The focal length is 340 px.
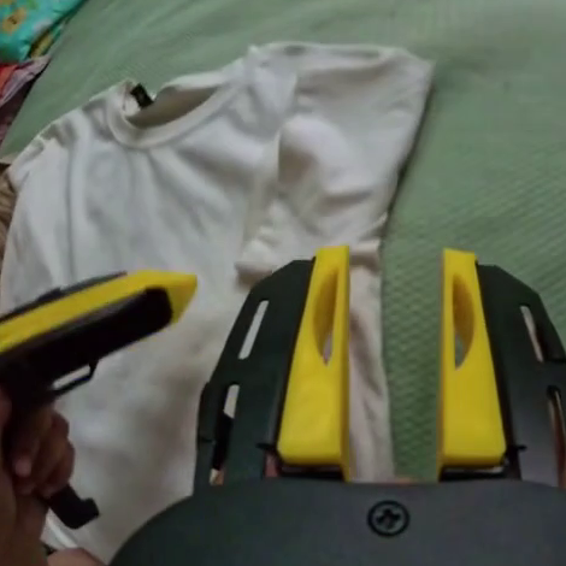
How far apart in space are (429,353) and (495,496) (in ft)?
0.525

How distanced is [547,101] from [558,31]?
0.378 feet

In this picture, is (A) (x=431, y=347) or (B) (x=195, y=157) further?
(B) (x=195, y=157)

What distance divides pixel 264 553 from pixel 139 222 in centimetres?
31.1

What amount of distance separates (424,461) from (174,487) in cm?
19.9

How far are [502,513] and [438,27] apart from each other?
366 millimetres

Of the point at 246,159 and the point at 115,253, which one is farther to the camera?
the point at 115,253

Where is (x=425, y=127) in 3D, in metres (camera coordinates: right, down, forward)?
(0.103, -0.121, 0.224)

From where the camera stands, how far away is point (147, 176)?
0.317m

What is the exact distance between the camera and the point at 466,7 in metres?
0.241

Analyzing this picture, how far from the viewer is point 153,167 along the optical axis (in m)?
0.315

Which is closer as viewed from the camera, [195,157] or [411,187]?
[411,187]

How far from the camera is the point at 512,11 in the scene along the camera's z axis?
220mm

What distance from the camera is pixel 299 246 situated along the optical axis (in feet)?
0.770

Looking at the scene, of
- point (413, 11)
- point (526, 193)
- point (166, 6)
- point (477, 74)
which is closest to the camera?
point (526, 193)

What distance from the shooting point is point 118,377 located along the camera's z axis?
0.952 ft

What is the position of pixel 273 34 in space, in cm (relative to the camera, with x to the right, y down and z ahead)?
(-2.9, -26.5, 31.6)

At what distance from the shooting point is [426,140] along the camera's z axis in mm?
222

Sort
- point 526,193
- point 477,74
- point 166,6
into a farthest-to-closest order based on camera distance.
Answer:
point 166,6 → point 477,74 → point 526,193

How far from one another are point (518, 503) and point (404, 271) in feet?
0.593

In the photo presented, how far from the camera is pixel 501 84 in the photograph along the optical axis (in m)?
0.205

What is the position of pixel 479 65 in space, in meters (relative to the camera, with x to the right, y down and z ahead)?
(0.154, -0.190, 0.217)

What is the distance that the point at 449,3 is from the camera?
0.251 metres
